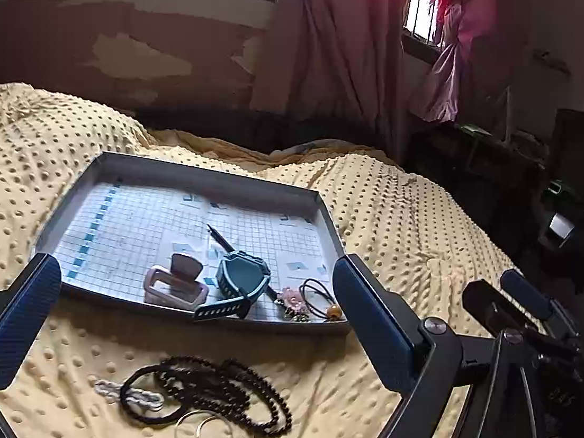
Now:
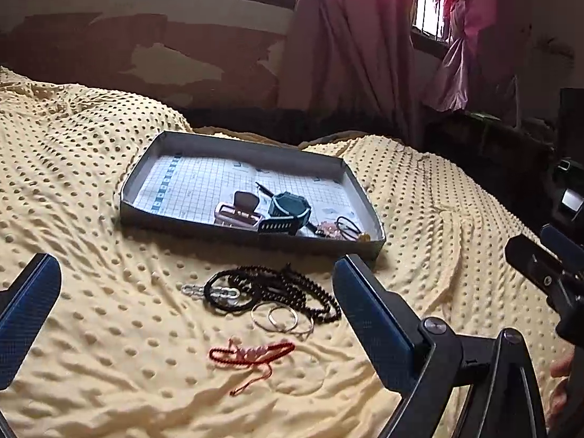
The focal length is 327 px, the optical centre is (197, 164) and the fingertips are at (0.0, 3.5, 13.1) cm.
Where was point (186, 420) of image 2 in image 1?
out of view
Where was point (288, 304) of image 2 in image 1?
[225, 414]
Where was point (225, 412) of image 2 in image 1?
out of view
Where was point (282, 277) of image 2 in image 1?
[222, 376]
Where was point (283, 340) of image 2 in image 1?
out of view
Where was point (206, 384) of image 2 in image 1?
out of view
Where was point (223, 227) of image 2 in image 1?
[152, 307]
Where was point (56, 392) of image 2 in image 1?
out of view
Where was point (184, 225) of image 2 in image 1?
[105, 299]
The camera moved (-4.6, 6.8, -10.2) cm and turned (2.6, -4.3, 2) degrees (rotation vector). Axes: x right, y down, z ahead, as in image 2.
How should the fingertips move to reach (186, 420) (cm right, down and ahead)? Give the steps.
In image 1: out of view, so can't triangulate
Depth ~ 16.0 cm
Right of the camera ~ -0.7 cm
Down from the camera ~ 16.2 cm
Offset = (right, down, depth) - fingertips = (-0.7, 16.2, 16.0) - (0.0, 3.5, 13.1) = (-0.7, 12.7, 2.9) cm
Is that point where the fingertips would close? no
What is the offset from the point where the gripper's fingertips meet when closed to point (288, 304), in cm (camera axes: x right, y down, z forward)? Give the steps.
In image 1: (225, 414)
Lens distortion: too large to triangulate
Depth ~ 29.5 cm
Right of the camera ~ 9.0 cm
Down from the camera ~ 13.9 cm
Offset = (right, down, depth) - fingertips = (9.0, 13.9, 29.5) - (0.0, 3.5, 13.1) = (9.0, 10.4, 16.4) cm
Is that point where the fingertips would close? no
